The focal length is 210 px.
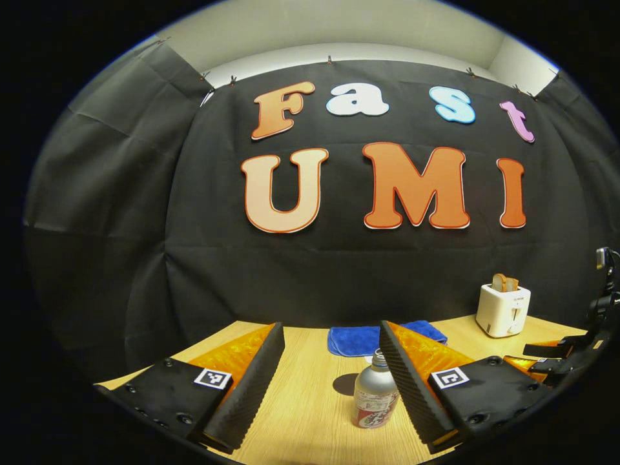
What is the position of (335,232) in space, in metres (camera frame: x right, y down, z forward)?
(0.072, 0.001, 0.577)

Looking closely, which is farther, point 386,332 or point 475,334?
point 475,334

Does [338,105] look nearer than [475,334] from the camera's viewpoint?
No

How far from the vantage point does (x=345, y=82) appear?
2.104 feet

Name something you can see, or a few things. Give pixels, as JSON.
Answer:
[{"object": "water bottle", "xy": [374, 399]}]

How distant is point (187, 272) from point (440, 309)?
2.927 ft

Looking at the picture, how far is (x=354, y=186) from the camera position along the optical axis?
1.889 feet

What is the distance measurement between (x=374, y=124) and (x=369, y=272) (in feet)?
1.796

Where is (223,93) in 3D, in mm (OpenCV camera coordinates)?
(-476, -815, 766)

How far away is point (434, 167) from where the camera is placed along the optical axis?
1.704 ft

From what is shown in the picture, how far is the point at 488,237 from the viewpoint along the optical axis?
1.576 feet

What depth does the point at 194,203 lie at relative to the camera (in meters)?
0.680

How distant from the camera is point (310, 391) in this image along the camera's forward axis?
0.919ft

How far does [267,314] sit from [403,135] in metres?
0.809

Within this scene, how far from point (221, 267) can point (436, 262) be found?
2.243 ft

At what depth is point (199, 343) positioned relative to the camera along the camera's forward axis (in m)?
0.445

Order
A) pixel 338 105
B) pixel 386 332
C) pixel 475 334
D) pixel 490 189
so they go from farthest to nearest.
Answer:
1. pixel 338 105
2. pixel 490 189
3. pixel 475 334
4. pixel 386 332

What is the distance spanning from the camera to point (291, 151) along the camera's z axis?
63.7 centimetres
